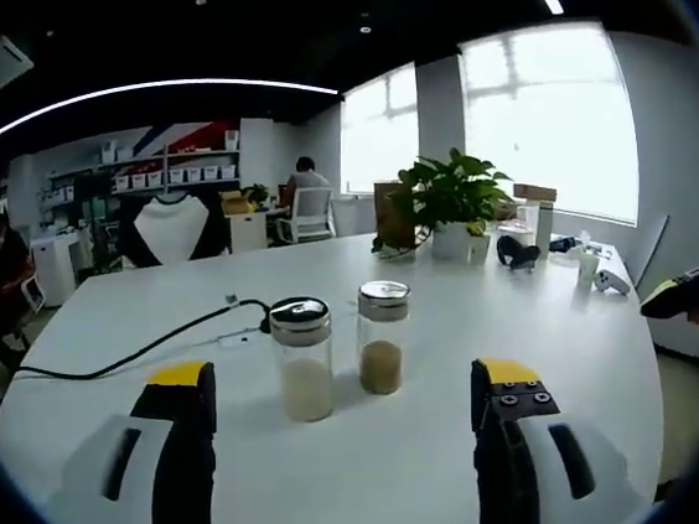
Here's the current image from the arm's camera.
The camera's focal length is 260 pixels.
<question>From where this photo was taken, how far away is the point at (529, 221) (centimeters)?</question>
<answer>143 centimeters</answer>
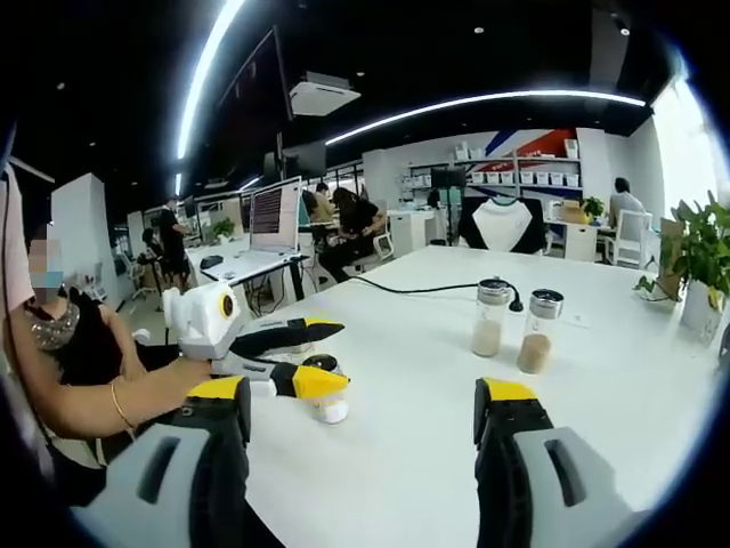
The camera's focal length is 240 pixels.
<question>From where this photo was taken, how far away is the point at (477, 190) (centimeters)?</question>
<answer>447 centimeters</answer>
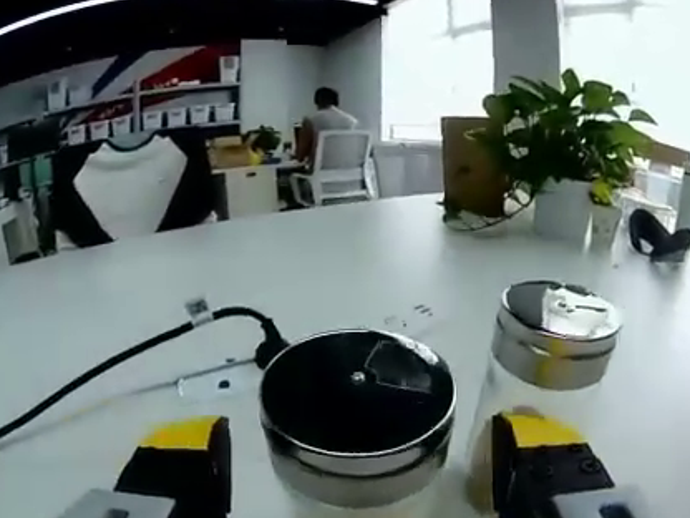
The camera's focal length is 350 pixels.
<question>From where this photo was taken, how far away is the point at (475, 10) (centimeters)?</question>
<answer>236 centimeters</answer>
